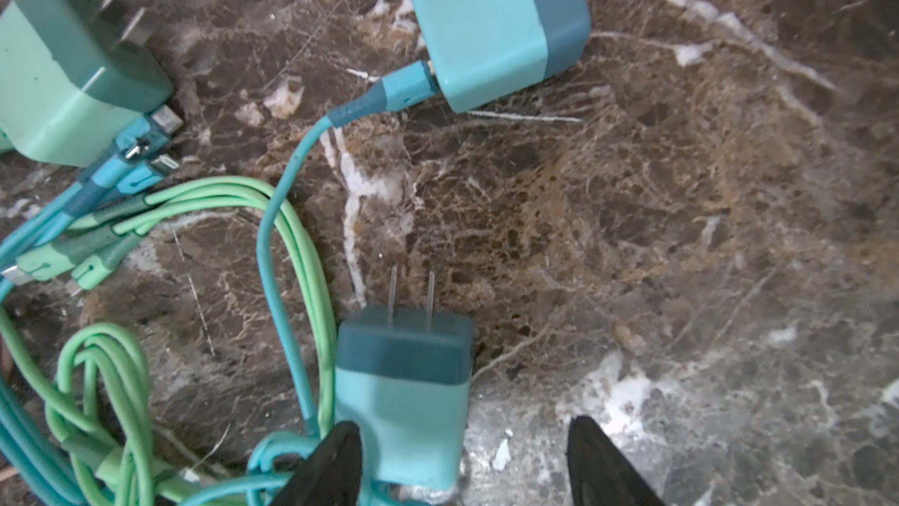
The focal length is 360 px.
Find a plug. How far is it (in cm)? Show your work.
Pixel: (403, 362)
Edges: (336, 370), (470, 384)
Apparent size = sqrt((470 - 336)^2 + (384 - 370)^2) = 135 px
True size: about 4.1 cm
Depth = focal length * true size / apparent size = 360 * 4.1 / 135 = 10.9 cm
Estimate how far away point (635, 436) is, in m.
0.125
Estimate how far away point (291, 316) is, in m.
0.136
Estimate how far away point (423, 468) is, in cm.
10.8
